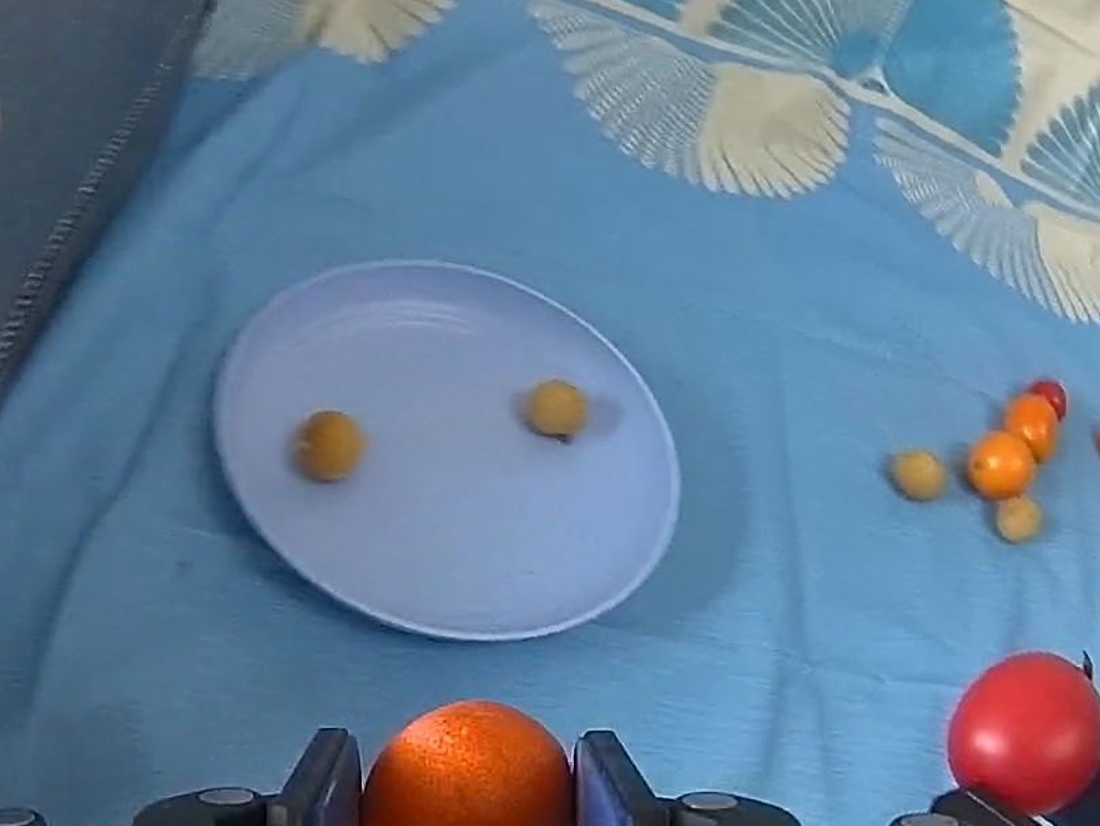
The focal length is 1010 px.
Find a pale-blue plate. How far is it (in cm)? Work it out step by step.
Location: (501, 581)
Opposite edges: (238, 336), (654, 569)
Size in the image = sqrt((654 - 238)**2 + (569 - 336)**2) = 477 px
Real size ~ 19.5 cm
Depth = focal length * real size / size in the image = 1010 * 19.5 / 477 = 41.3 cm
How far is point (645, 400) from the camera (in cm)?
44.7
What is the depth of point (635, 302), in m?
0.521
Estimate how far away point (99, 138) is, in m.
0.426
